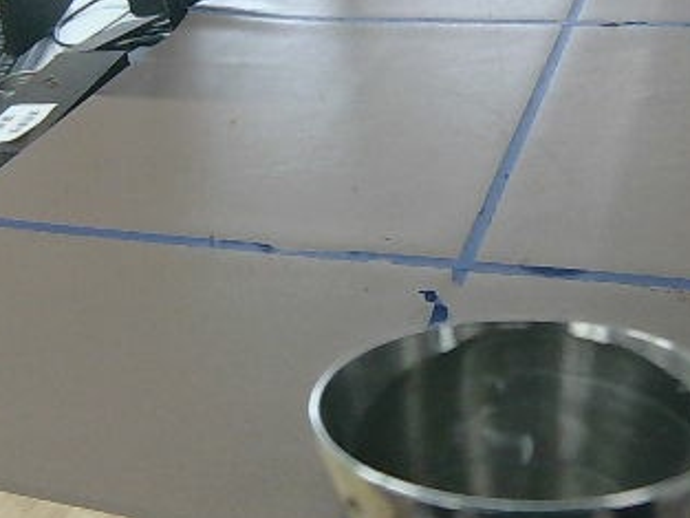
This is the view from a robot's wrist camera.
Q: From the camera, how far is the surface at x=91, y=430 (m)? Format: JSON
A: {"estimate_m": 0.560}
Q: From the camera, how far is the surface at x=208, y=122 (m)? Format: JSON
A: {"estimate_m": 0.861}
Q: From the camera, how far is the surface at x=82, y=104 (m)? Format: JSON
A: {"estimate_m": 0.925}
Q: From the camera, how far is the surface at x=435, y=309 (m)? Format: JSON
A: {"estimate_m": 0.604}
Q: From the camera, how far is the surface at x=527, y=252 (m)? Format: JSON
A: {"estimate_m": 0.639}
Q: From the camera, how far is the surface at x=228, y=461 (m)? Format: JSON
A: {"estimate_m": 0.525}
